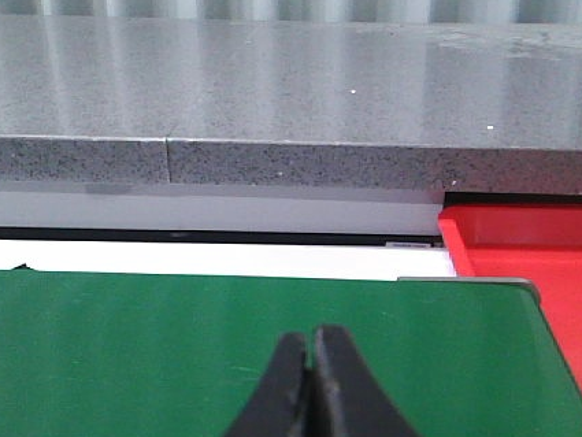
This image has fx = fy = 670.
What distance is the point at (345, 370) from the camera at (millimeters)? 97 millimeters
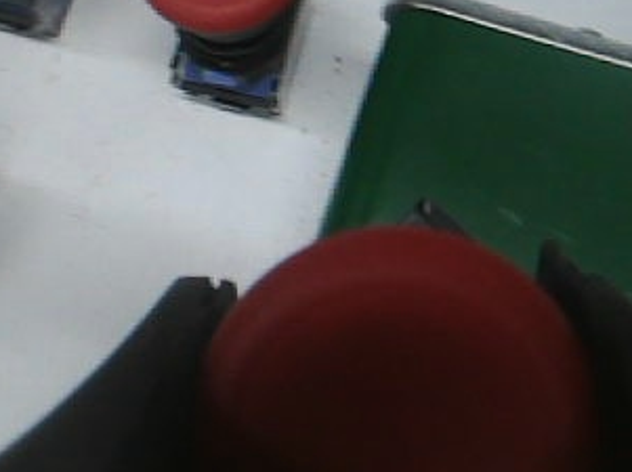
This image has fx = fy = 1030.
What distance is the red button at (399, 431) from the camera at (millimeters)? 98 millimeters
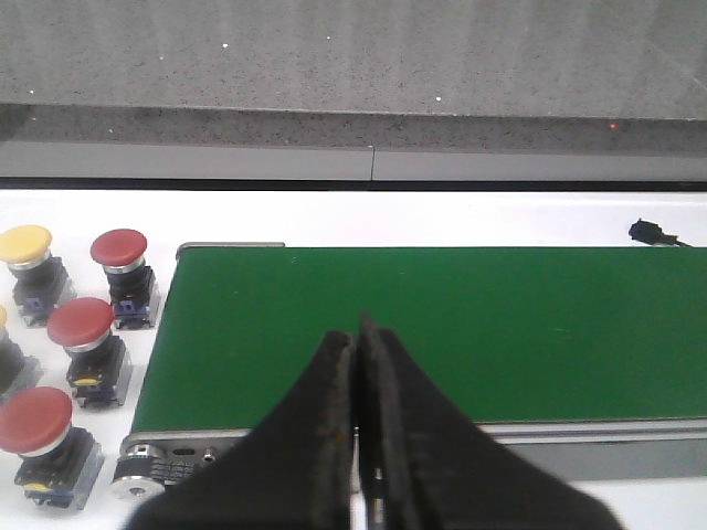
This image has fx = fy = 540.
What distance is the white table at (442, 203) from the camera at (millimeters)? 579 millimeters
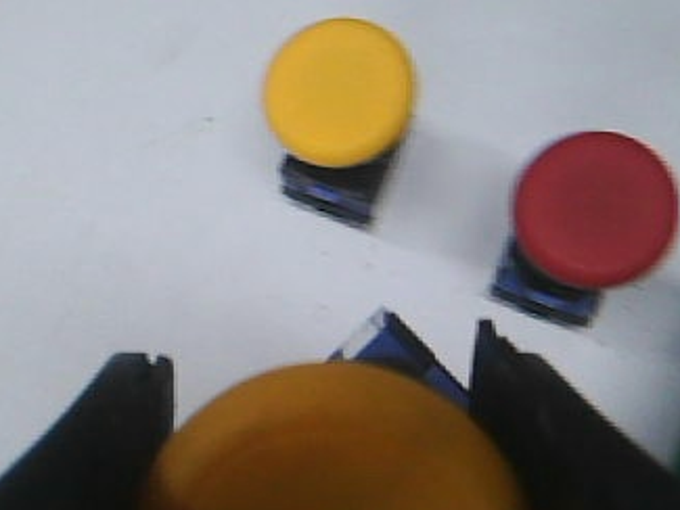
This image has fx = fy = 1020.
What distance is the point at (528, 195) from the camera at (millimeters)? 240 millimeters
